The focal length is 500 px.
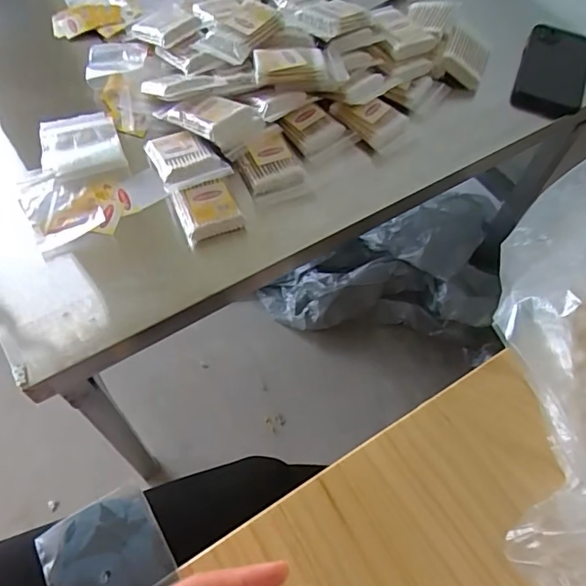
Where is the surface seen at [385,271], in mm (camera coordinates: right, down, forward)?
(172, -38, 946)

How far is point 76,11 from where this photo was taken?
2.102 feet

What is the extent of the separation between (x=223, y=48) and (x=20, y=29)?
26.6 cm

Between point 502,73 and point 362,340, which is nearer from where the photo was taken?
point 502,73

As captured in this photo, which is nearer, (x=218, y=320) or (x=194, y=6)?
(x=194, y=6)

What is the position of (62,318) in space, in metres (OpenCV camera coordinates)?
(-0.201, 0.023, 0.436)

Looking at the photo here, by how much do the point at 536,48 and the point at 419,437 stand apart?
597 mm

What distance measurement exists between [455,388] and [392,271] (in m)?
0.60

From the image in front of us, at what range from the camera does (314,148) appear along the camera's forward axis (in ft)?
1.80

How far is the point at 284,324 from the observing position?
0.95 meters

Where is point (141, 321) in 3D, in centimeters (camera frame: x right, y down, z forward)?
(-13.2, 2.6, 43.6)

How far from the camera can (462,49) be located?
638 millimetres

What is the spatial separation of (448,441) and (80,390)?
33.5 centimetres

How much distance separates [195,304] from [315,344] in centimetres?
52.1

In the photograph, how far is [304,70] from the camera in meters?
0.53

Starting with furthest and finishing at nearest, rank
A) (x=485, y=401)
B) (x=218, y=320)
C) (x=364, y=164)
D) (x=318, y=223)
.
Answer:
(x=218, y=320) → (x=364, y=164) → (x=318, y=223) → (x=485, y=401)

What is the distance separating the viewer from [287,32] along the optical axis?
1.894ft

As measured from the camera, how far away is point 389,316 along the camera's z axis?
97.2 cm

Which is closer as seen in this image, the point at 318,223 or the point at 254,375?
the point at 318,223

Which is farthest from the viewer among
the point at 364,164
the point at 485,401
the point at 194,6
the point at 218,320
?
the point at 218,320

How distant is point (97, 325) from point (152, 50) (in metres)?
0.35

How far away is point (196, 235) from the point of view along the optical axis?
481 mm

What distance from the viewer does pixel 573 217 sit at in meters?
0.41
